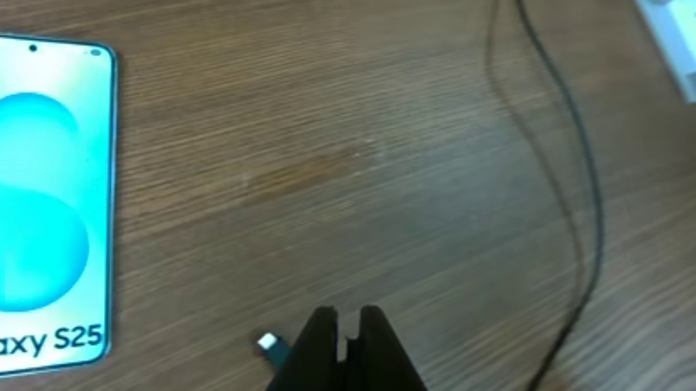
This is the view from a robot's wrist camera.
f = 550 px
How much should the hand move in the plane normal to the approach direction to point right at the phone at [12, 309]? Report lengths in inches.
5.7 inches to the left, 3.7 inches down.
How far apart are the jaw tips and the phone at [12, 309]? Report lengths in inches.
7.9 inches.
